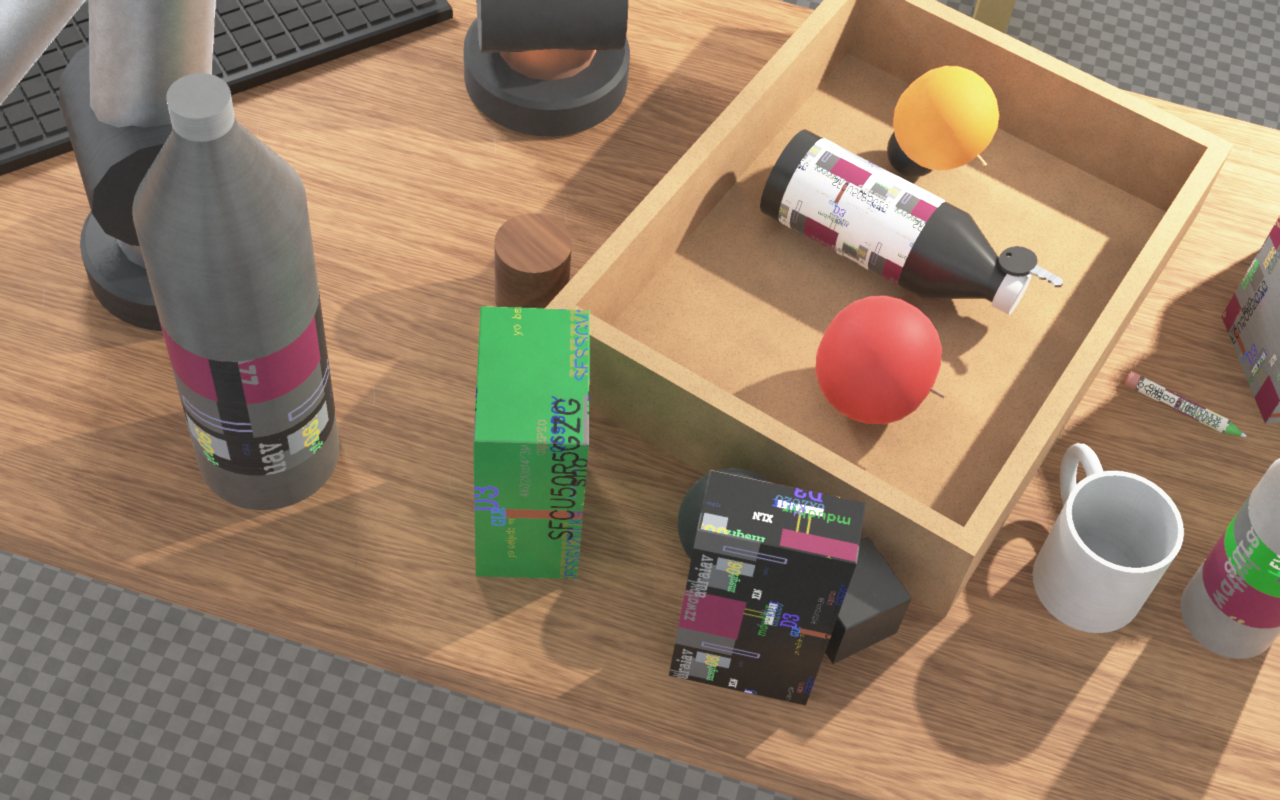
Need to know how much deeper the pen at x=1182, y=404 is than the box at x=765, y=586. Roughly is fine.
0.24 metres
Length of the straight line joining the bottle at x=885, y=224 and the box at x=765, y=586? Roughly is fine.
0.34 metres
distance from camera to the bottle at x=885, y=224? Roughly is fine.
1.13 metres
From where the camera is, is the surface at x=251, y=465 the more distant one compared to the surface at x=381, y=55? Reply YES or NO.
NO
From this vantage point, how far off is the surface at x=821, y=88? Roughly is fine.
1.28 metres
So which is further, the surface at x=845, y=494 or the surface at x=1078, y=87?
the surface at x=1078, y=87
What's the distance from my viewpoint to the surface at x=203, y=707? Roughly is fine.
1.95 metres
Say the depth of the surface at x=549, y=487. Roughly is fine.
0.94 metres
